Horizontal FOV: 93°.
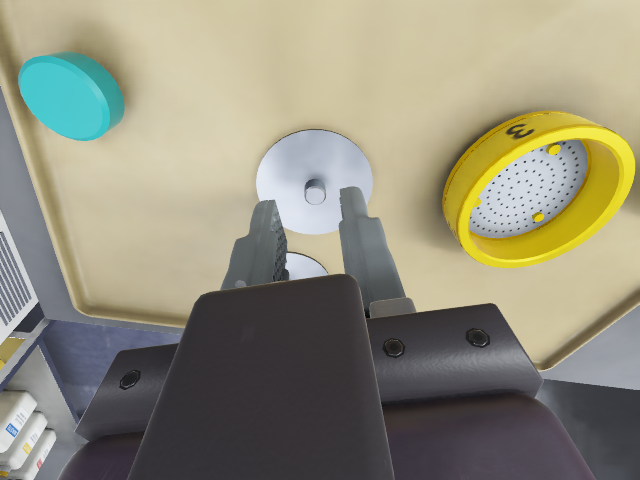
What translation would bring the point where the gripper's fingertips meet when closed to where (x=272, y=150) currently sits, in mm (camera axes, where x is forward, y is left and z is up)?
(14, 23, 38)

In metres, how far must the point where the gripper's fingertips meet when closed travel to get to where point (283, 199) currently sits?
0.041

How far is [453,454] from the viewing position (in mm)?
49

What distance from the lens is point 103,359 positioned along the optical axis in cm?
169.8

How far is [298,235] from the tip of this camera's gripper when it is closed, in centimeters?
5.6

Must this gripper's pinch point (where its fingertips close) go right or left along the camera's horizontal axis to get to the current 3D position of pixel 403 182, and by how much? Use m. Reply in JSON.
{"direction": "right", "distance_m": 0.056}

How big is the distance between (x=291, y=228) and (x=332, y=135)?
6.8 cm

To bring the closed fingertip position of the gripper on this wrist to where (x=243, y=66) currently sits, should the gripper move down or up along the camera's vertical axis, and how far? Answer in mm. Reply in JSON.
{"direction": "up", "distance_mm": 72}

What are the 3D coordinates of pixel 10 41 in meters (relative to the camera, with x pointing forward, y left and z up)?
(0.136, 0.138, 0.088)

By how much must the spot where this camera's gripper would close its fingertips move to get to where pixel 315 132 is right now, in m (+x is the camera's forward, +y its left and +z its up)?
(0.009, -0.002, 0.047)

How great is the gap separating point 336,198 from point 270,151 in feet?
0.162

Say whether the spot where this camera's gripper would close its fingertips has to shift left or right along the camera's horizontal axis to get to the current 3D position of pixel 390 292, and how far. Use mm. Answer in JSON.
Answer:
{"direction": "right", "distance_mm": 25}

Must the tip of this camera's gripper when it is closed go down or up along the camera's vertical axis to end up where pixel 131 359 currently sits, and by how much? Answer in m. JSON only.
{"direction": "down", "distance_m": 0.041}

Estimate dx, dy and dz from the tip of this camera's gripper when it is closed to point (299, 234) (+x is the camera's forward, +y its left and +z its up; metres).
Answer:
(0.054, 0.010, -0.008)

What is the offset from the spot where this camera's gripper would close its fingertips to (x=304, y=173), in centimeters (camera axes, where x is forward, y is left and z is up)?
(2.4, 0.5, 2.7)

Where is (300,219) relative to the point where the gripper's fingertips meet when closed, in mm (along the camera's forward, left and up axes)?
(44, 9, 2)

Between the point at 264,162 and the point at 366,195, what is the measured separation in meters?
0.065

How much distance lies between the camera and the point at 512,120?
16.2cm

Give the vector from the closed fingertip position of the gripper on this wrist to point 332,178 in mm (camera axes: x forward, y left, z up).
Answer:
(26, -12, 25)

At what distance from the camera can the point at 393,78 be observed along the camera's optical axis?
0.154 meters
